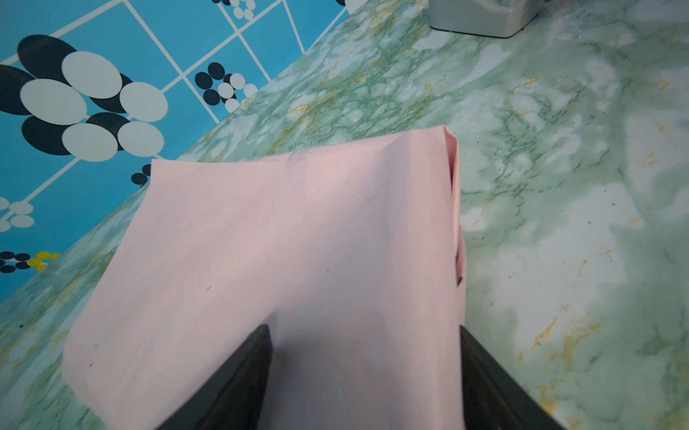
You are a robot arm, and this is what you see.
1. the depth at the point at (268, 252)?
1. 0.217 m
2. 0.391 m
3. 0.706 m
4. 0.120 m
4.
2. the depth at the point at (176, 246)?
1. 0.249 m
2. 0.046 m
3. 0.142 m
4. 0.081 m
3.
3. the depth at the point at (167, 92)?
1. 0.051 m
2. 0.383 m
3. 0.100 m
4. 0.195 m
2.
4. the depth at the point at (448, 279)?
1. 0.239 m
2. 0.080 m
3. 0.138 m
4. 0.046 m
2.
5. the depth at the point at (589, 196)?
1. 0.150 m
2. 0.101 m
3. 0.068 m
1.
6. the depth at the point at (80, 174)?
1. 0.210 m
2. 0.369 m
2.
